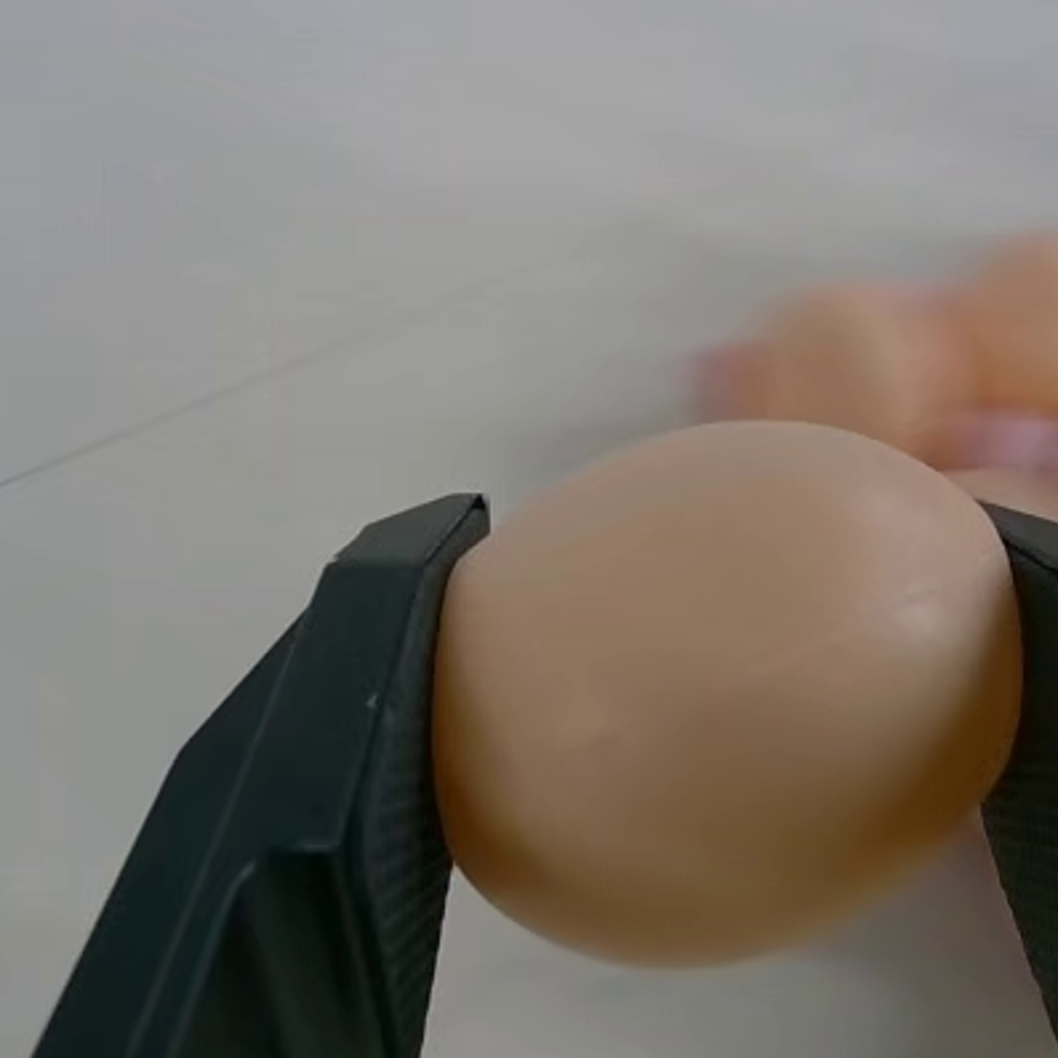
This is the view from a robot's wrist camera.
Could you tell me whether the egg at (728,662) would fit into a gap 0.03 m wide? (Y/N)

N

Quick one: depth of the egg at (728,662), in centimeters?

It's 7.3 cm away.

